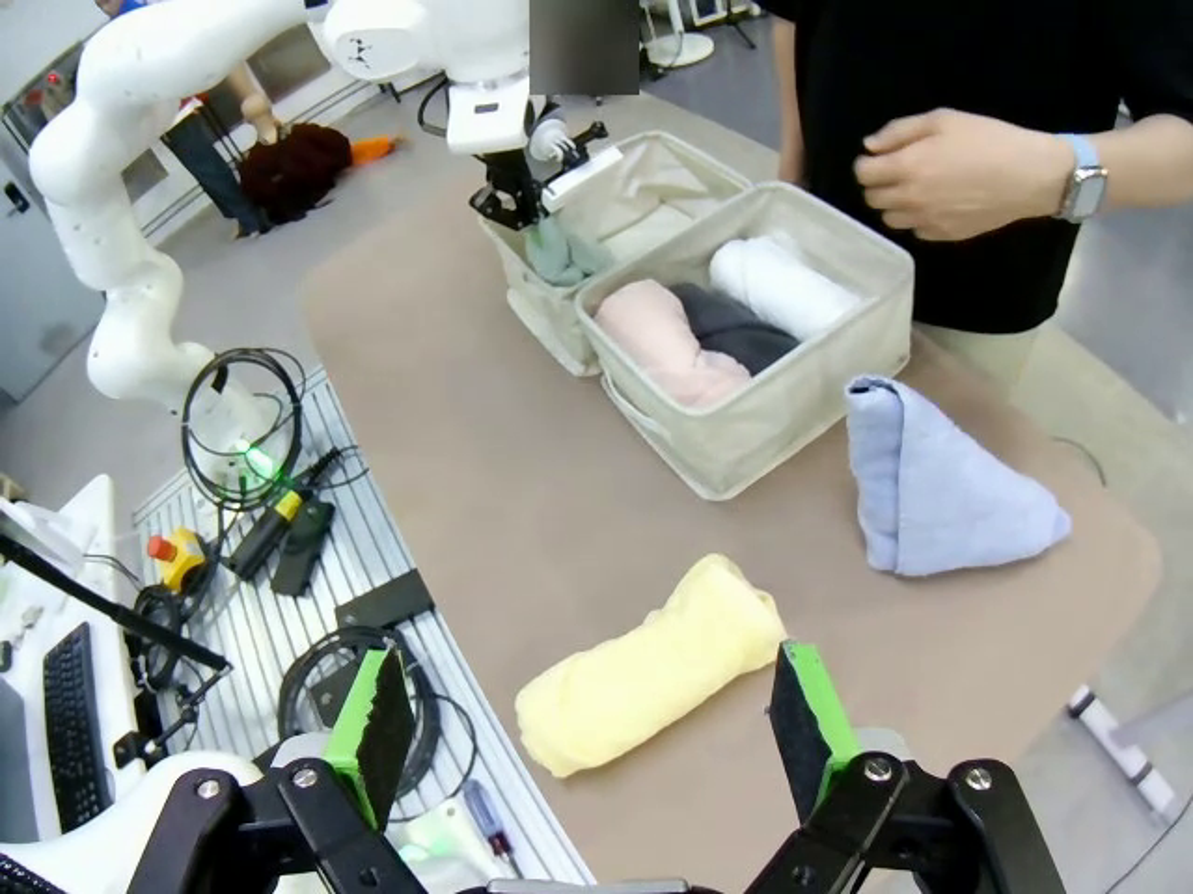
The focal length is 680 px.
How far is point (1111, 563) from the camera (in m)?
0.498
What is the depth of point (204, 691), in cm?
76.7
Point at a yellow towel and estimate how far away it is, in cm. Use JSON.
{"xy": [589, 708], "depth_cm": 49.8}
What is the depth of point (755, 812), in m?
0.485
